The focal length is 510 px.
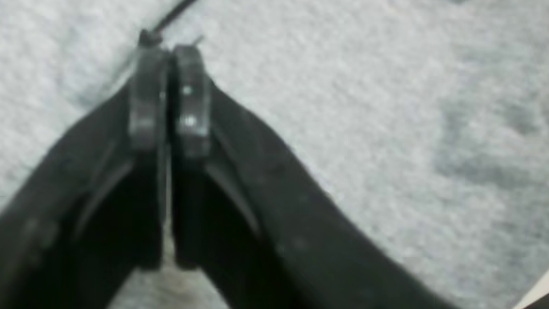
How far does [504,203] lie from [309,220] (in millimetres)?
161

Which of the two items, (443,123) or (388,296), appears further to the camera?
(443,123)

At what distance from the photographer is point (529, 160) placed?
216 millimetres

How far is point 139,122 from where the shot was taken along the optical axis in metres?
0.090

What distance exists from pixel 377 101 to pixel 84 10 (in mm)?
106

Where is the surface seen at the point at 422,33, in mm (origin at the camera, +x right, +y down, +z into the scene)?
(53, -46, 203)

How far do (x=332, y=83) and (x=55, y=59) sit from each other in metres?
0.094

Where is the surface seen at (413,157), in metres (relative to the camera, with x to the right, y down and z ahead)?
(0.048, 0.001, 0.199)

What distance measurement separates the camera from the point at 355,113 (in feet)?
0.613

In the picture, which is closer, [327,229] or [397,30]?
[327,229]

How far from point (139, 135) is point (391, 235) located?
125 mm

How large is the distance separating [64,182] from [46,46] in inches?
3.06

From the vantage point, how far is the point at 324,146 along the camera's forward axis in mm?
180

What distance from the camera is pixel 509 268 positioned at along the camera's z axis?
0.214m

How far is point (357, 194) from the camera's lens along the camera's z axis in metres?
0.187

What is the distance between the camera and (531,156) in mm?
217

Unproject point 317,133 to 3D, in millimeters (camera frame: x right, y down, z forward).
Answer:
(13, -7, 179)

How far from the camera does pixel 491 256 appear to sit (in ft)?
0.693

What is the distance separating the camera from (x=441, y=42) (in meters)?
0.206

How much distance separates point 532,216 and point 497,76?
0.055 metres
